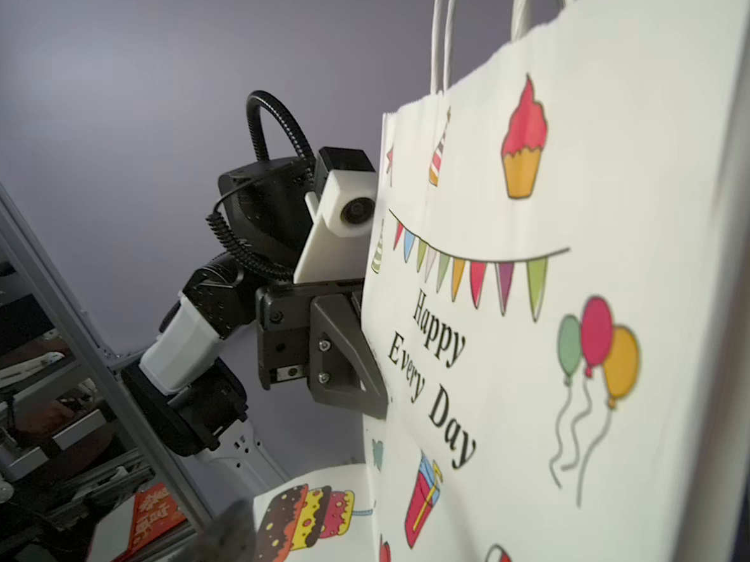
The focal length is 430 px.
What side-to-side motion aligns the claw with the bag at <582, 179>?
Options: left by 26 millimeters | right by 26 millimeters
right by 26 millimeters

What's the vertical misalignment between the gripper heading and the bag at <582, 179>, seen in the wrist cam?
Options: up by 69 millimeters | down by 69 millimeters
up by 69 millimeters

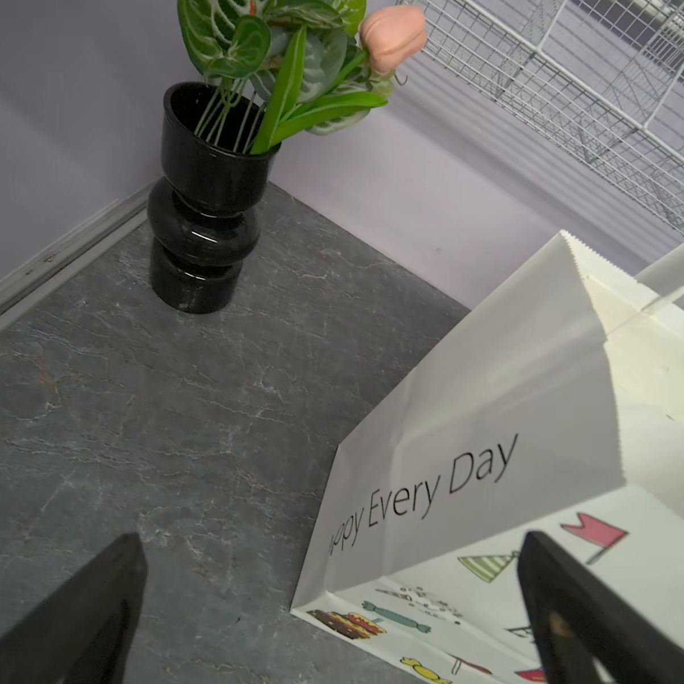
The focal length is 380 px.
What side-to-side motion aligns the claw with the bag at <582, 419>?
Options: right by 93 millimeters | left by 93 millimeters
right by 93 millimeters

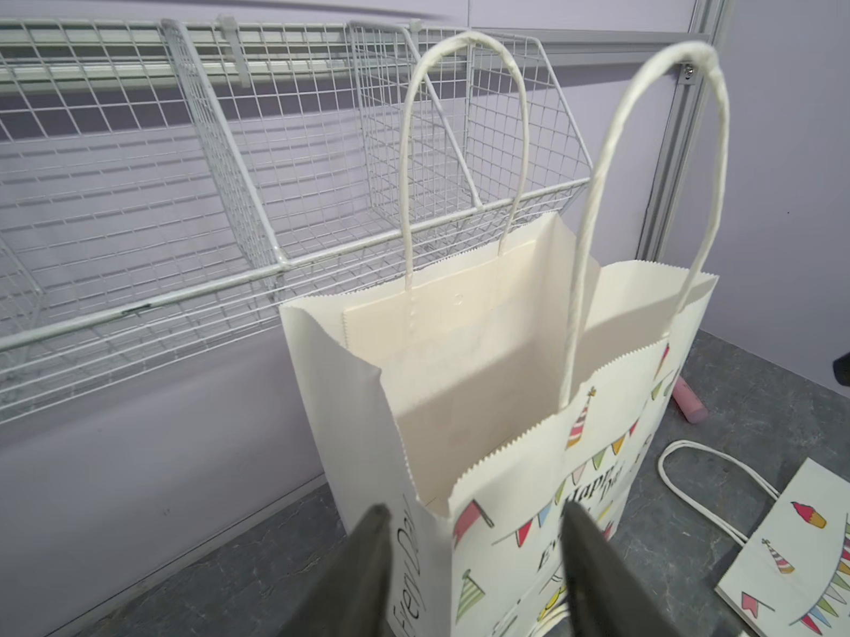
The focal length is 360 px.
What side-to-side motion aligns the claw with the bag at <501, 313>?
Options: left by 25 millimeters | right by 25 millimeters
right by 25 millimeters

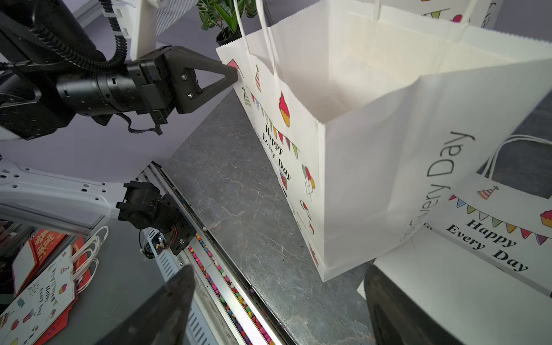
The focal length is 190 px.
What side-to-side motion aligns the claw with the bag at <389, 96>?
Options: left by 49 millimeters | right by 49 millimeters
right by 49 millimeters

